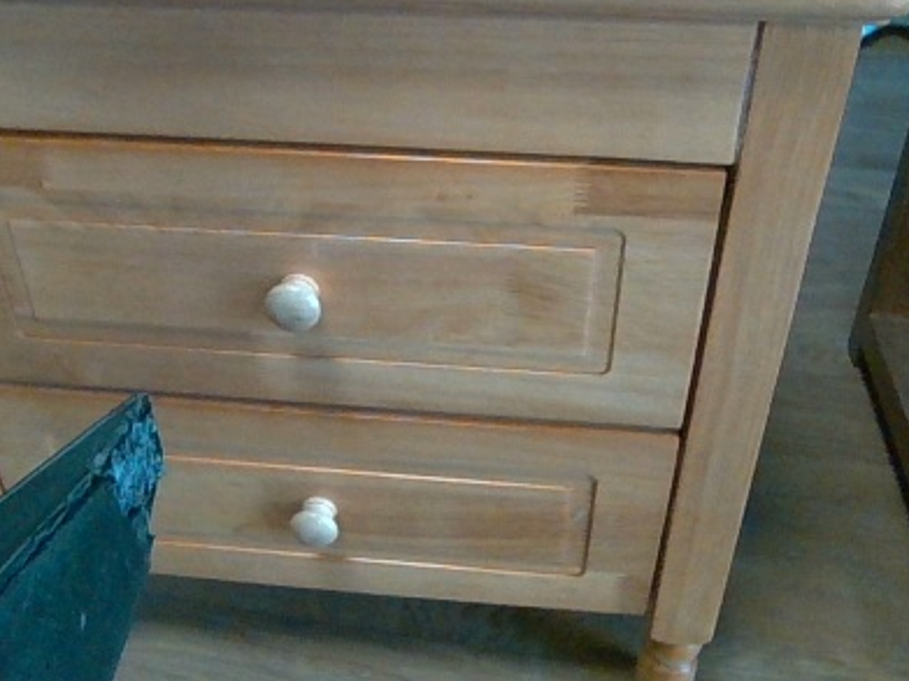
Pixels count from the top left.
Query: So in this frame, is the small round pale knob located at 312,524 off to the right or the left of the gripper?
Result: Left
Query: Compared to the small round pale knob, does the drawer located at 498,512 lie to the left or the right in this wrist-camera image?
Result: Right
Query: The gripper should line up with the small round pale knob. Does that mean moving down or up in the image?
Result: Down
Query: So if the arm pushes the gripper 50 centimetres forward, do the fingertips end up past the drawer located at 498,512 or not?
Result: Yes
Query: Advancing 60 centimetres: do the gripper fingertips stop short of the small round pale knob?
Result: No
